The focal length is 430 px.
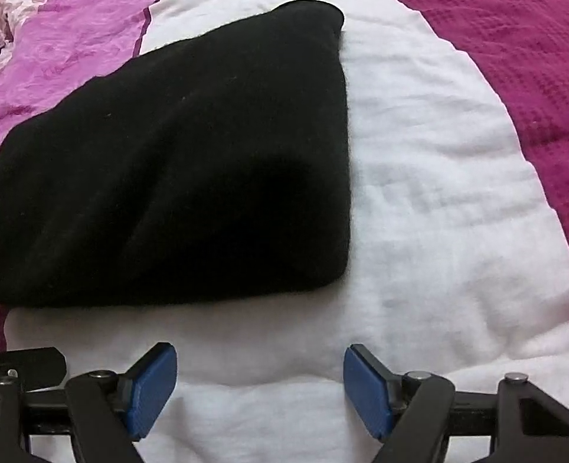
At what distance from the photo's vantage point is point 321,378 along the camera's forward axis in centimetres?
16.0

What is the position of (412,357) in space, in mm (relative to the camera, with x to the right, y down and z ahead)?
(47, 46, 152)

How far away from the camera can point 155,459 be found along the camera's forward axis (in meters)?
0.155

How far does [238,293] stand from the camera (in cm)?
17.8

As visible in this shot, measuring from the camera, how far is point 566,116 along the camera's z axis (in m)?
0.185

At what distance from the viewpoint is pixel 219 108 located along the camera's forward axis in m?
0.153

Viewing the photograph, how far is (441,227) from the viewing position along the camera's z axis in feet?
0.577

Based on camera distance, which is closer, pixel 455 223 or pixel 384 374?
pixel 384 374

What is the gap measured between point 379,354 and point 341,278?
0.113 ft

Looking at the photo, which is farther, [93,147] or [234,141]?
[93,147]

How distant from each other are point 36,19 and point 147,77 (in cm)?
86.4

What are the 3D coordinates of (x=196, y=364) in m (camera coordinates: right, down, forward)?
(-0.036, 0.055, 0.175)

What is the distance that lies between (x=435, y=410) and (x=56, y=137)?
21.5 centimetres

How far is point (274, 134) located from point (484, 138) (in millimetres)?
116

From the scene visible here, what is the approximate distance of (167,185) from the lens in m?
0.152

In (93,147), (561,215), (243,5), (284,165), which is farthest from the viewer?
(243,5)

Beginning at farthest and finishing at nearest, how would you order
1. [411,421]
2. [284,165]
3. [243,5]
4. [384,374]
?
[243,5]
[284,165]
[384,374]
[411,421]

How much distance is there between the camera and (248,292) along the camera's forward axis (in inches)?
7.00

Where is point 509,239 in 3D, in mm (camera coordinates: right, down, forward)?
(91, 2, 161)

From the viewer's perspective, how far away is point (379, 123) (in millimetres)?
227

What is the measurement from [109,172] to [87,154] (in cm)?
3.2

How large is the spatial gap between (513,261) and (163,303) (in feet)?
0.493
